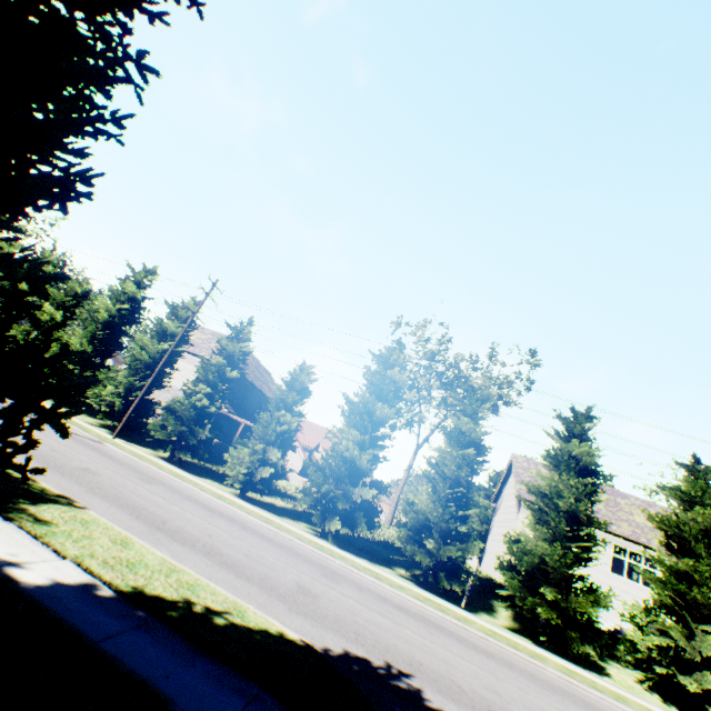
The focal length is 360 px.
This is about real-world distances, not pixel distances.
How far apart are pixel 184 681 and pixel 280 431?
58.9 feet

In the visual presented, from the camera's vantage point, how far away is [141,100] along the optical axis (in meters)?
4.34

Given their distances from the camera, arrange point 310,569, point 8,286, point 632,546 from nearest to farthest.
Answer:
point 310,569, point 632,546, point 8,286

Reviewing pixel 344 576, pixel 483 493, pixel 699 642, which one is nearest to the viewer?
pixel 344 576

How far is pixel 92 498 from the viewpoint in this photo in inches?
352

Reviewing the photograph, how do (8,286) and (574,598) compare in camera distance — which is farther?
(8,286)

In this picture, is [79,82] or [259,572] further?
[259,572]

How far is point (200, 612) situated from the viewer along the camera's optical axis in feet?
17.8

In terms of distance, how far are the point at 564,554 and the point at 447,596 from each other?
5910 mm

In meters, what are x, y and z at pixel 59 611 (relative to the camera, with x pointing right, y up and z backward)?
(-3.40, -2.94, -4.08)

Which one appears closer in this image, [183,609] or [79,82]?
[79,82]

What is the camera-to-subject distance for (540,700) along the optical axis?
8.67 metres

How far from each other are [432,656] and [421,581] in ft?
33.9

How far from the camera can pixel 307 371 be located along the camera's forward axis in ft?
76.6

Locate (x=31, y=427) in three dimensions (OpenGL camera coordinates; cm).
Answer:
(-277, -61, -304)

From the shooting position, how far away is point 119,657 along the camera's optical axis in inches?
149

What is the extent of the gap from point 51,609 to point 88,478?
7922 mm

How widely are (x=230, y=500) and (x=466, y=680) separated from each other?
42.2ft

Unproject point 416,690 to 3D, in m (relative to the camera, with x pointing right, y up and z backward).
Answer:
(1.06, -5.88, -6.24)

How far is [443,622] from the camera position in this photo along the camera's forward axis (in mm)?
12336

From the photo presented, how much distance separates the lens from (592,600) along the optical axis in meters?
15.7

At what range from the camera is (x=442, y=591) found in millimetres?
18641

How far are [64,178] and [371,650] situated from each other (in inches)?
360
